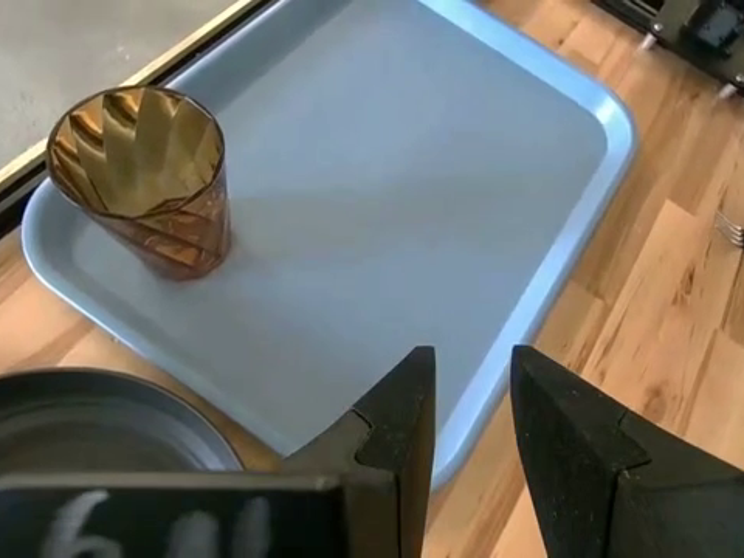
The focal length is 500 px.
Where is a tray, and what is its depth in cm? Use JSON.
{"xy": [431, 148], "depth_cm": 45.8}
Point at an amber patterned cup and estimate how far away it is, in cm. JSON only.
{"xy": [135, 141], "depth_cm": 30.6}
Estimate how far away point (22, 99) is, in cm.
129.1
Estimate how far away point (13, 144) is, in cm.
123.7
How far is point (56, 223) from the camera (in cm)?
35.0
